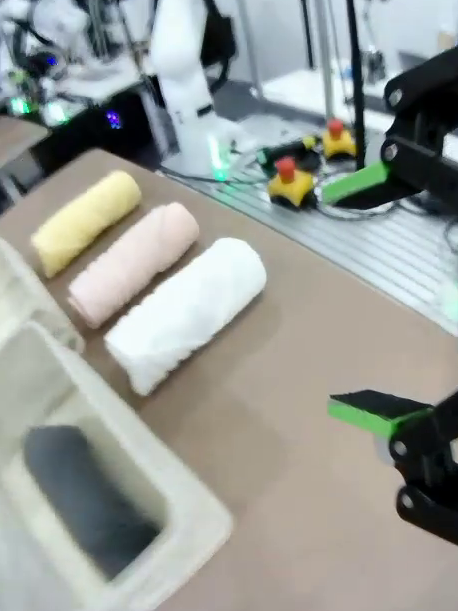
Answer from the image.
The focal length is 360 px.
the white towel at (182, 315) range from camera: 397 mm
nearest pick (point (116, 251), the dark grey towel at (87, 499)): the dark grey towel at (87, 499)
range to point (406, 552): 257 mm
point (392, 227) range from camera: 698 mm
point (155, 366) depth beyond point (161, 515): 59 mm
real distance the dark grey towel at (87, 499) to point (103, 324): 271 mm
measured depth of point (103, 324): 505 mm
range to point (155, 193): 676 mm
